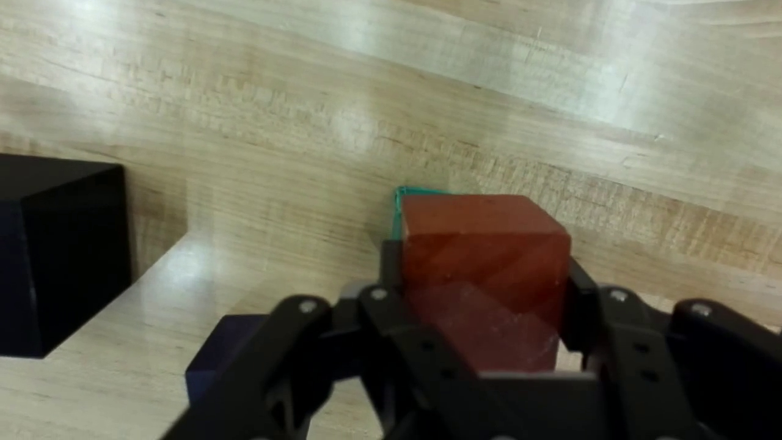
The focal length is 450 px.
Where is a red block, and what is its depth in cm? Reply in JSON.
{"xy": [482, 274], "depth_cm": 13.6}
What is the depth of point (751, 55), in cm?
20.8
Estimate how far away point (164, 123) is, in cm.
21.8
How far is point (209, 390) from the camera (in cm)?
8.7
